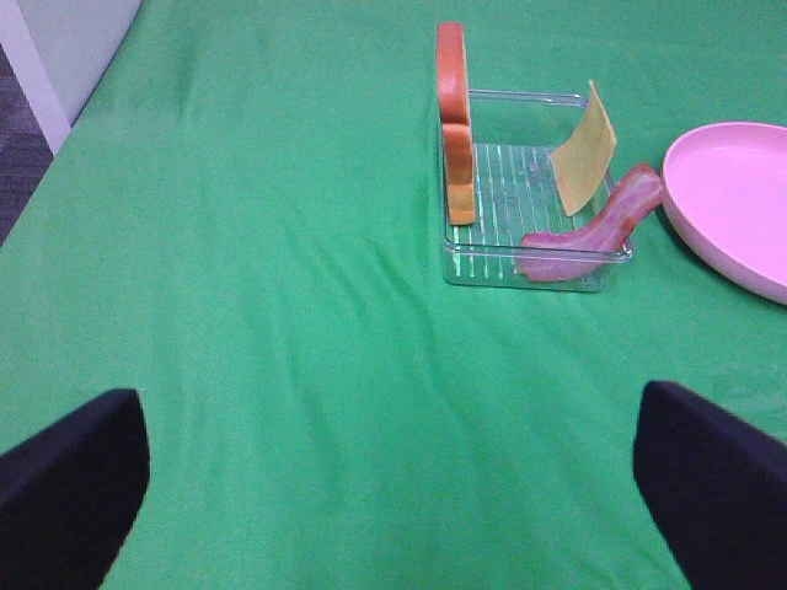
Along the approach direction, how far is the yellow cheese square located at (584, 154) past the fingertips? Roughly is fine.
Around 411 mm to go.
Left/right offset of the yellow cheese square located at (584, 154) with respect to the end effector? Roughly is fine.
169 mm right to line up with the yellow cheese square located at (584, 154).
